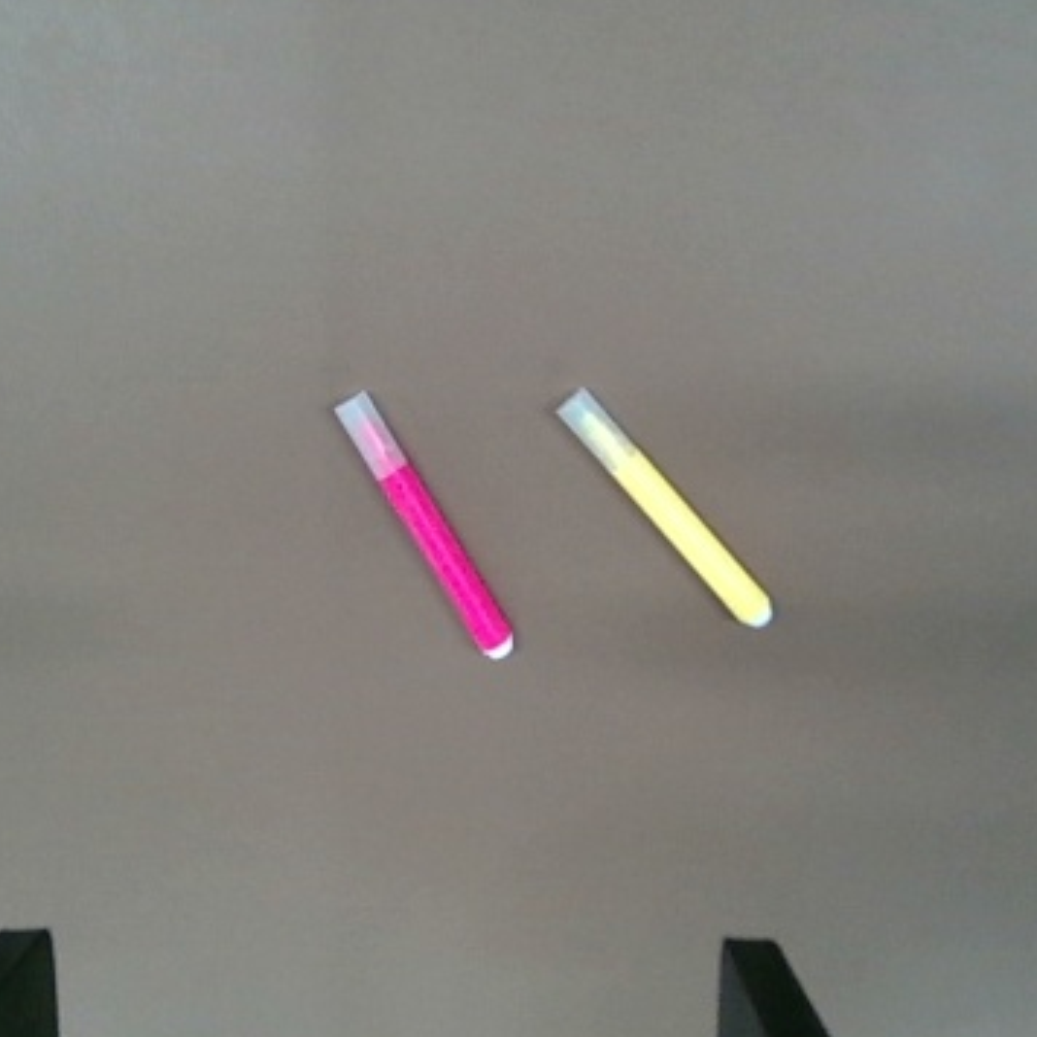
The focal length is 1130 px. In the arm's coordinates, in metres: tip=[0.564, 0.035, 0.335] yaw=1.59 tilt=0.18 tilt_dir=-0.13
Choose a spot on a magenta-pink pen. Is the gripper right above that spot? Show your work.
Magenta-pink pen: at (403, 490)
Where the gripper would land: (459, 465)
Gap right in the image ~ -0.023 m
Gap up in the image ~ -0.009 m
Image right, in the arm's axes = (cos(yaw), sin(yaw)) = (cos(1.59), sin(1.59)) = (-0.019, 1.000)
Image up, in the arm's axes = (-sin(yaw), cos(yaw)) = (-1.000, -0.019)
Move = gap right * image right + gap up * image up = -0.023 * (-0.019, 1.000) + (-0.009) * (-1.000, -0.019) = (0.009, -0.023) m
Target = tip + move = (0.564, 0.035) + (0.009, -0.023) = (0.573, 0.012) m
Distance to move = sqrt(0.009**2 + (-0.023)**2) = 0.025 m
Lined up (within 0.02 m)? 0.025 >= 0.02, so no
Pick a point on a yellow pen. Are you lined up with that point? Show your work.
Yellow pen: at (578, 412)
Where the gripper would land: (459, 465)
Gap right in the image ~ 0.050 m
Gap up in the image ~ 0.024 m
Image right, in the arm's axes = (cos(yaw), sin(yaw)) = (cos(1.59), sin(1.59)) = (-0.019, 1.000)
Image up, in the arm's axes = (-sin(yaw), cos(yaw)) = (-1.000, -0.019)
Move = gap right * image right + gap up * image up = 0.050 * (-0.019, 1.000) + 0.024 * (-1.000, -0.019) = (-0.025, 0.050) m
Target = tip + move = (0.564, 0.035) + (-0.025, 0.050) = (0.539, 0.085) m
Distance to move = sqrt((-0.025)**2 + 0.050**2) = 0.056 m
Lined up (within 0.02 m)? 0.056 >= 0.02, so no
